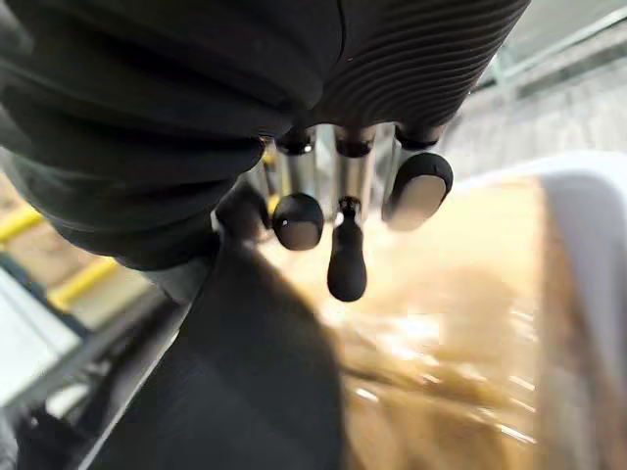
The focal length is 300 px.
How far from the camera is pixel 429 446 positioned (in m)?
0.105

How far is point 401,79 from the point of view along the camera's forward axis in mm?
65

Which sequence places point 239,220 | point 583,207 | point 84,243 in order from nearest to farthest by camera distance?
point 84,243, point 239,220, point 583,207

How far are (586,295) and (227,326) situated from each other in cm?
16.5

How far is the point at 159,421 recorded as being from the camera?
2.82 inches

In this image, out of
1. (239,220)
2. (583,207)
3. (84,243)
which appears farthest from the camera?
(583,207)

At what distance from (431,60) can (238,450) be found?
107 millimetres

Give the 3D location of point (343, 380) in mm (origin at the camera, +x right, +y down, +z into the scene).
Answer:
(15, 54, 121)

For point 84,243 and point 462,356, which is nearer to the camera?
point 84,243

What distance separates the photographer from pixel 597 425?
11.2 centimetres

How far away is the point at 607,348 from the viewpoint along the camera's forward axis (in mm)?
129

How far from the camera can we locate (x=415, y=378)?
0.402 feet

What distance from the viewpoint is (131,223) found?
0.198ft

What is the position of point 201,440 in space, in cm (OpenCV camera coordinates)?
(-2.7, 5.0, 7.7)

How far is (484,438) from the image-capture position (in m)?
0.101

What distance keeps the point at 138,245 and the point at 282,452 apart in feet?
0.236

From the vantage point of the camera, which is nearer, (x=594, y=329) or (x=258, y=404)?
(x=258, y=404)

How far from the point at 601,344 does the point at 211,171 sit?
0.177 metres

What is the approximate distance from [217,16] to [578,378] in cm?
17.2

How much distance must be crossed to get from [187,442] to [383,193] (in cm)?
9.5

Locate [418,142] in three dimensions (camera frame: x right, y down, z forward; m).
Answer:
(0.035, -0.032, 0.091)

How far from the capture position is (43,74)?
0.123 feet

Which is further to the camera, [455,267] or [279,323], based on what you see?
[455,267]
